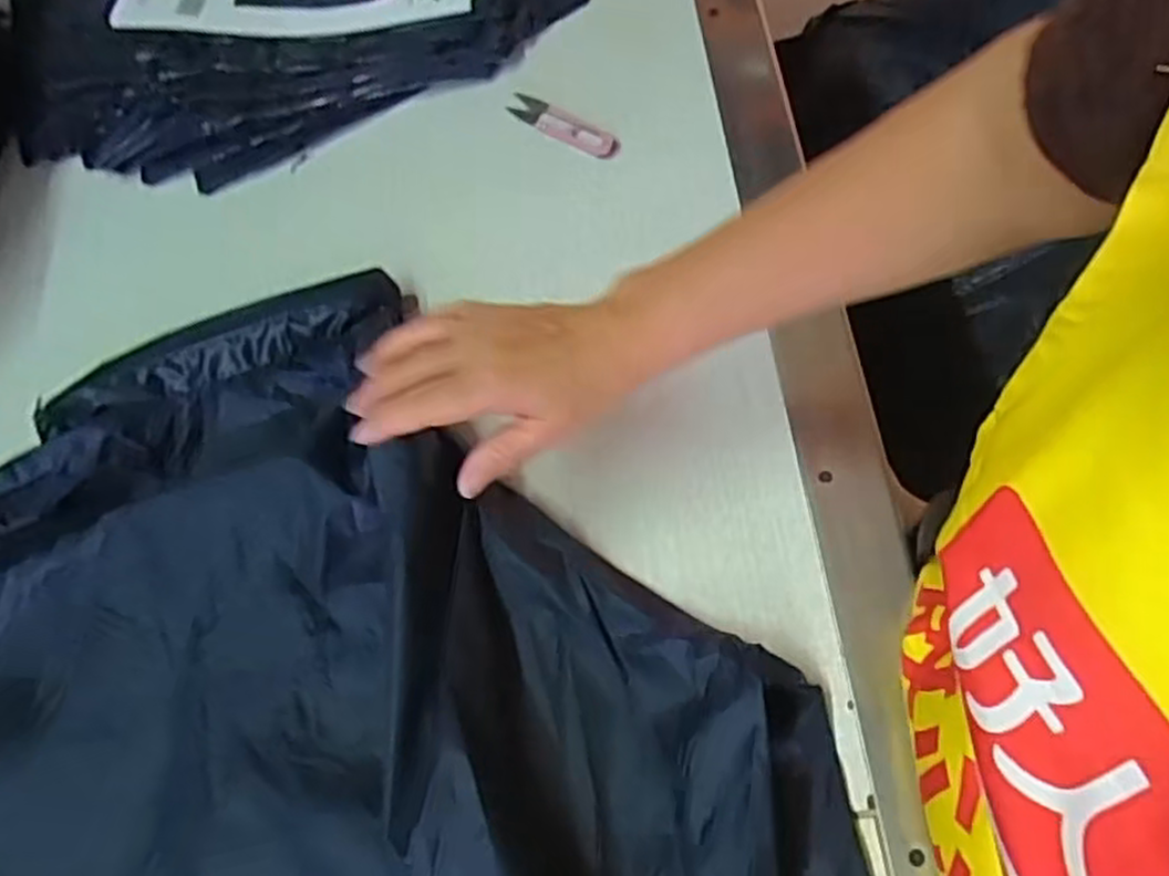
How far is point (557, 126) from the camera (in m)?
0.63
